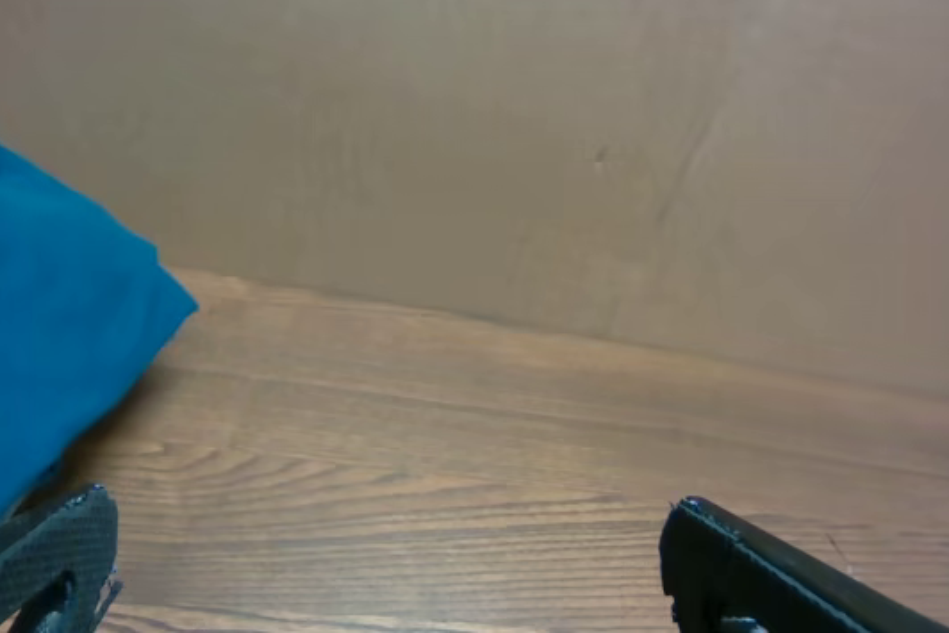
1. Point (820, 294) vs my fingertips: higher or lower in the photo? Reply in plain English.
Point (820, 294) is higher in the photo.
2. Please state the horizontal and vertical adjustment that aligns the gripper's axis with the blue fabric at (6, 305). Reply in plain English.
Shift 19.6 centimetres to the left and 5.1 centimetres down.
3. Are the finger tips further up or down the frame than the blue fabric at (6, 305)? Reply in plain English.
The finger tips are further down in the frame.
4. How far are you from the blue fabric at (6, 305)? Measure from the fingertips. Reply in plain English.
27.7 centimetres.
